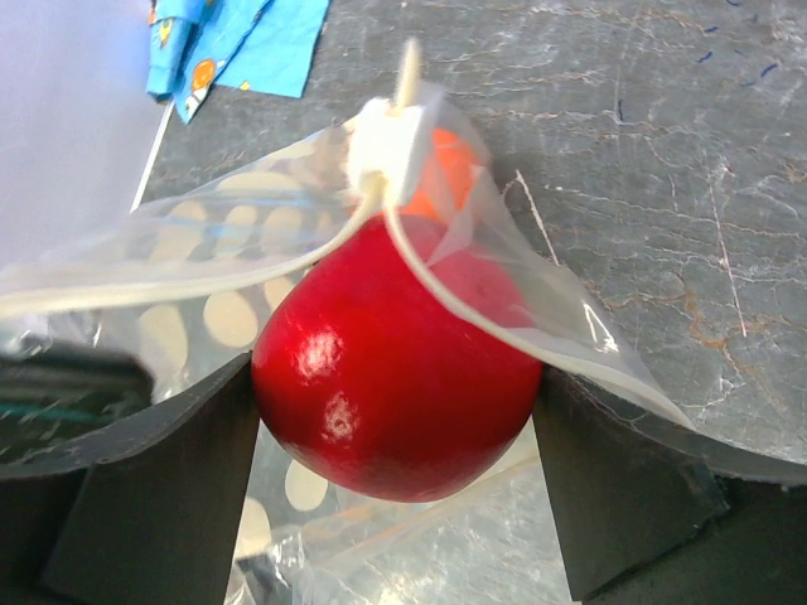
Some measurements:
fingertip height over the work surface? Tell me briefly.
I'd estimate 149mm.
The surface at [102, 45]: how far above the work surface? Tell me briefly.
It's 36mm up.
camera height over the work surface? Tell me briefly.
The camera is at 276mm.
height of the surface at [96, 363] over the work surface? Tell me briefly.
Its height is 213mm.
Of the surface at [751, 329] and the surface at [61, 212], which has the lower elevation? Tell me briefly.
It's the surface at [751, 329].
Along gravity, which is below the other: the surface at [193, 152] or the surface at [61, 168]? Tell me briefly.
The surface at [193, 152] is lower.
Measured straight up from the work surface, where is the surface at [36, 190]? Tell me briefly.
Its height is 56mm.
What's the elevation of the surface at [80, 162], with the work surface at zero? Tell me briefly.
It's 25mm up.
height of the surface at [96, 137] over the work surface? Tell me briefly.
Its height is 18mm.
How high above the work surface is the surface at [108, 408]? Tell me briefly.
It's 212mm up.
